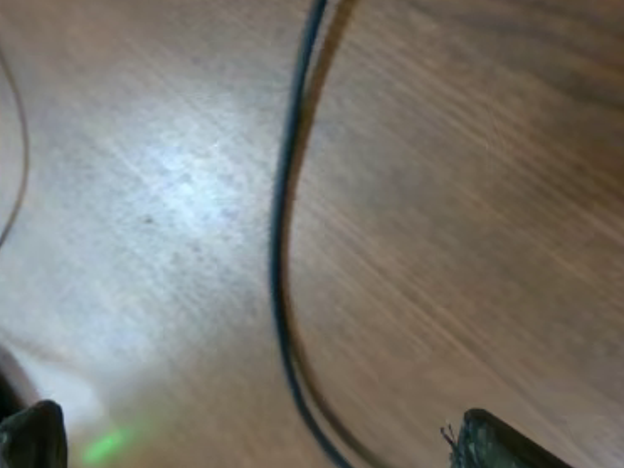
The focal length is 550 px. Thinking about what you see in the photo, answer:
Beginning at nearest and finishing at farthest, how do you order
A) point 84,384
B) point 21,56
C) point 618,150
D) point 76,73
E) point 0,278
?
point 618,150 → point 76,73 → point 21,56 → point 84,384 → point 0,278

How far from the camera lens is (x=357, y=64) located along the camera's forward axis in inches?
5.79

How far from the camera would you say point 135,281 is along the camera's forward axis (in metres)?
0.225

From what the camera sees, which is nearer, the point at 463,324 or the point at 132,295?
the point at 463,324

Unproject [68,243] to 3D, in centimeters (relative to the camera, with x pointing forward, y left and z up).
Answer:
(25.3, 11.7, -0.4)

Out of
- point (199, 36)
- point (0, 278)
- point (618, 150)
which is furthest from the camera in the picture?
point (0, 278)

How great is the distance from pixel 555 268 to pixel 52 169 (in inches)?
8.59

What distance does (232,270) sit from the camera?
189 mm

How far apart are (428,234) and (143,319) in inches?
5.33

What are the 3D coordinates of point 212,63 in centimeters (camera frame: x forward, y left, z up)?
(17.7, 3.3, 5.6)

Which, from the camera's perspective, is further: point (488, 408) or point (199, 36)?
point (199, 36)

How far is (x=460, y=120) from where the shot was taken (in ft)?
0.441

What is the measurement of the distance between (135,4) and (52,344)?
184mm

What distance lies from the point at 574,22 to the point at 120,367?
0.219 metres

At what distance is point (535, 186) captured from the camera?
0.418 ft

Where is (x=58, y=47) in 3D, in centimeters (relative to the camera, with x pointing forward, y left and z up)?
(22.7, 11.0, 8.1)

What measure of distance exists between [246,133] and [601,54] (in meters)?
0.099

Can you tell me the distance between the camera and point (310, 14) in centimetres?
15.0

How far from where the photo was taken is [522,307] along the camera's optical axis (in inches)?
5.29

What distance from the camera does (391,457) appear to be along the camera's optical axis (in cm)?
16.5

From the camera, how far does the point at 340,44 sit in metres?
0.149

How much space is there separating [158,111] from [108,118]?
0.032 meters

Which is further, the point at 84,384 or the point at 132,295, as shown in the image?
the point at 84,384
